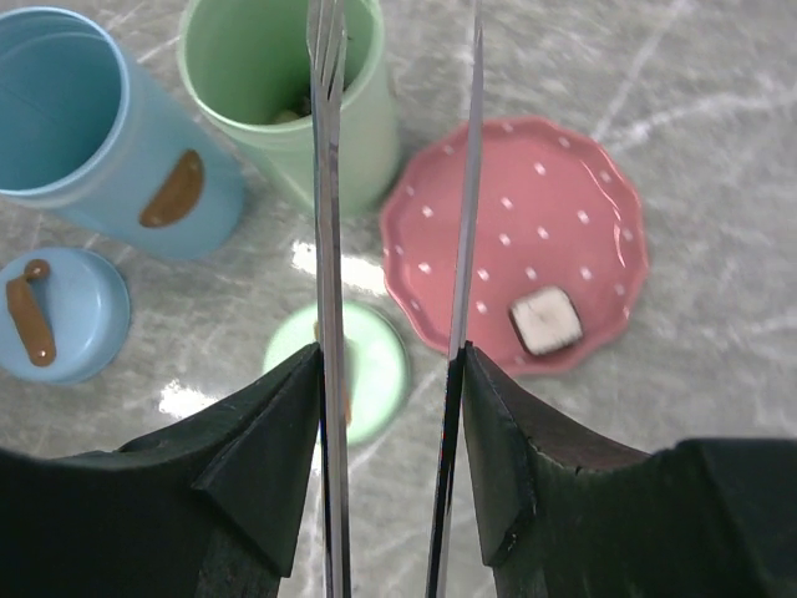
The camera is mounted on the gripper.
**Question:** Distance the end effector must still advance to come level with the pink plate near (498, 212) in cm? Round it. Say it as you would aloud.
**Answer:** Twenty-one centimetres

**Question:** How far ahead, along the approach direction, is the green lunch box tub near (280, 75) from the gripper fingers in cm? Round it. Say it as you would aloud.
**Answer:** Twenty-six centimetres

**Question:** Looking at the image, how far left or right of the fingertips is the green lunch box tub near (280, 75) in cm? Round it. Say it as you would aloud.
**Answer:** Nine centimetres left

**Question:** In order to align with the pink plate near (498, 212), should the arm translate left or right?
**Answer:** Right

